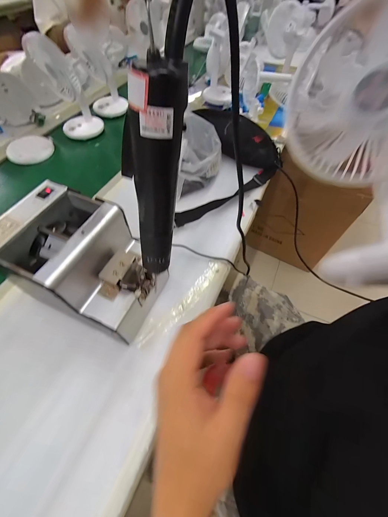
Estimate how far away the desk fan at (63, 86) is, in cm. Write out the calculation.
Edge pixels: (30, 32), (90, 139)
Physical span ≈ 31.3 cm
Span in the image = sqrt((90 - 30)^2 + (139 - 32)^2) = 123 px
Focal length ≈ 220 px
Depth = focal length * physical span / span in the image = 220 * 31.3 / 123 = 56.0 cm
